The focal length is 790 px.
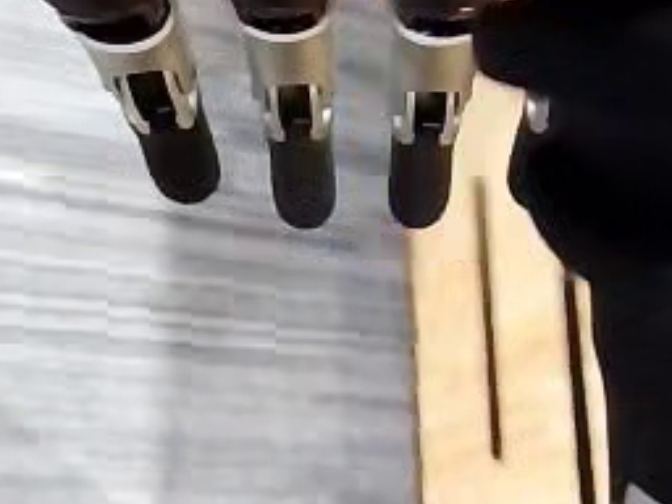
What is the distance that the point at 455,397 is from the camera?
610 millimetres

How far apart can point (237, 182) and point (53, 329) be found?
20.5 centimetres

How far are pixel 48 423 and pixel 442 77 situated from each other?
1.623ft

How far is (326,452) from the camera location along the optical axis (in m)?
0.62

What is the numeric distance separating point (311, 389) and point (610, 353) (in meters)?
0.59

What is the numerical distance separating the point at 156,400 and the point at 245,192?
0.20m

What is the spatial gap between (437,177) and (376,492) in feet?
1.59

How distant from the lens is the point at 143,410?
593mm

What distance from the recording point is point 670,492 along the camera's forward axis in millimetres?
68

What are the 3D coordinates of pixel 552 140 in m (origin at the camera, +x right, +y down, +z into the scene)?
(0.018, -0.009, 0.069)

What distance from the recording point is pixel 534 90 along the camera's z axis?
6.8 centimetres

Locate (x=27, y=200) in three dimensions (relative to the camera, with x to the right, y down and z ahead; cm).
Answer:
(-23.3, -3.5, 63.8)

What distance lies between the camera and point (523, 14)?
0.07 metres

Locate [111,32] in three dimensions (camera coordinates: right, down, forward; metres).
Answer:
(-0.035, -0.033, 0.137)

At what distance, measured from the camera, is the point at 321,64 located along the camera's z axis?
165mm

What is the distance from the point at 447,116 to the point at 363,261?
22.00 inches

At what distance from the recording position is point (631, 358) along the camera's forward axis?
67mm

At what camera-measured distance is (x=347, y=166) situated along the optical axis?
770mm
